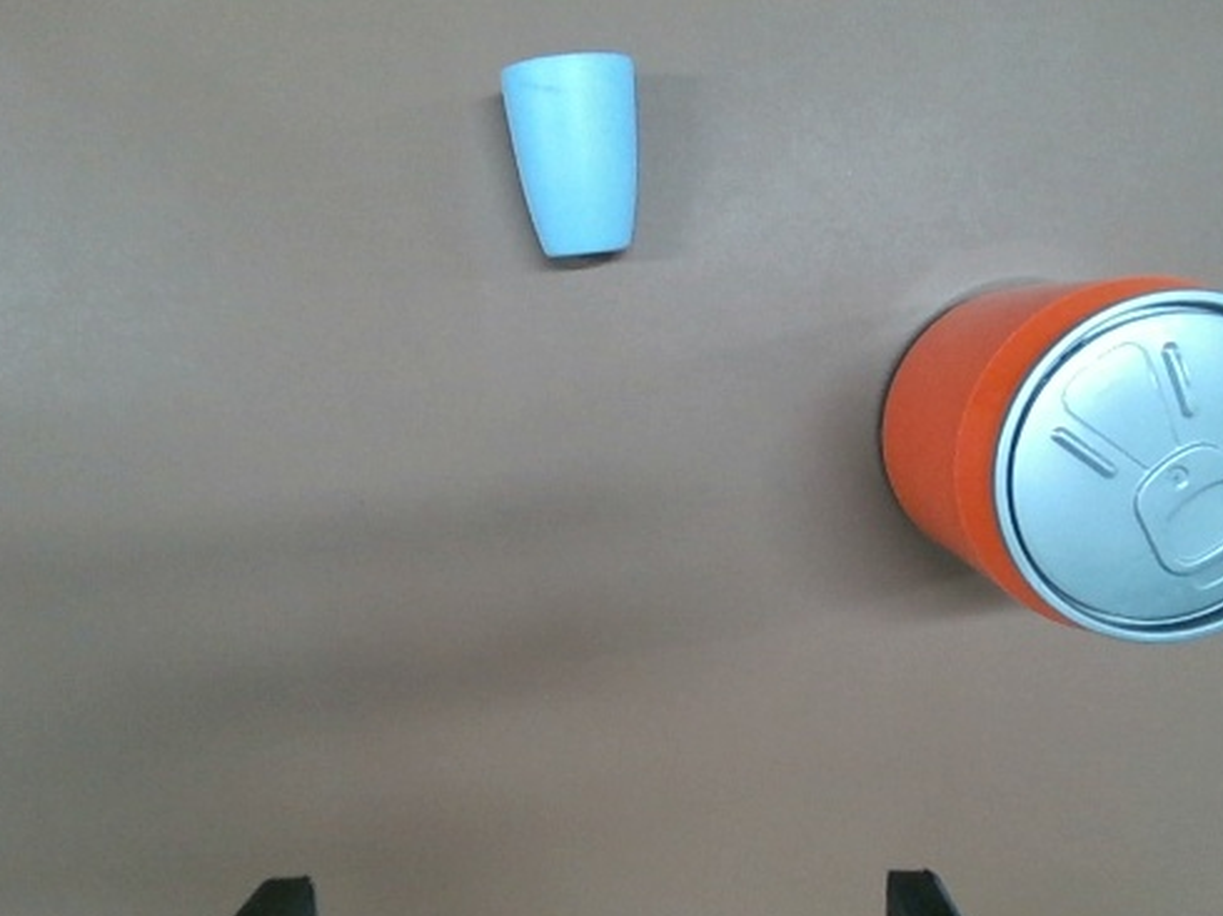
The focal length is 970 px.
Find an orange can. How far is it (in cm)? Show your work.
Position in the image: (1124, 445)
Edge pixels: (1115, 280), (1115, 635)
Size in the image = 635 - 280 = 355 px
Physical size ≈ 16.7 cm
Distance from the camera = focal length * physical size / size in the image = 970 * 16.7 / 355 = 45.6 cm
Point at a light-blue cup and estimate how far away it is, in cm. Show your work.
Position in the image: (570, 101)
Edge pixels: (569, 56), (569, 255)
Size in the image = 255 - 56 = 199 px
Physical size ≈ 10.8 cm
Distance from the camera = focal length * physical size / size in the image = 970 * 10.8 / 199 = 52.6 cm
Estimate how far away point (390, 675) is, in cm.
68.1
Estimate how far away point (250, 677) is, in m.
0.68
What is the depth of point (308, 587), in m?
0.67
